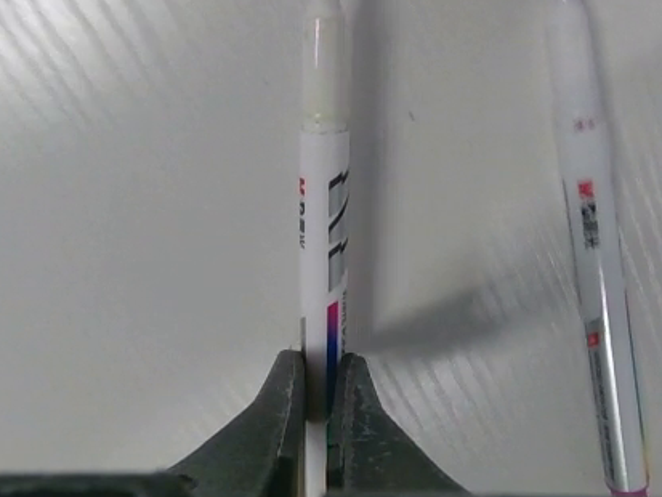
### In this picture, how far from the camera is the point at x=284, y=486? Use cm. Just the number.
7.3

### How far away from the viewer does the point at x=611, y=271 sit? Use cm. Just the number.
13.7

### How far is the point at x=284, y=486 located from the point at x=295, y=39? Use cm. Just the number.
9.3

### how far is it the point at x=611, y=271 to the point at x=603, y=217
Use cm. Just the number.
1.4

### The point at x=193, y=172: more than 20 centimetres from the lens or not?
no

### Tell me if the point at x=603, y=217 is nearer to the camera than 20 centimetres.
yes

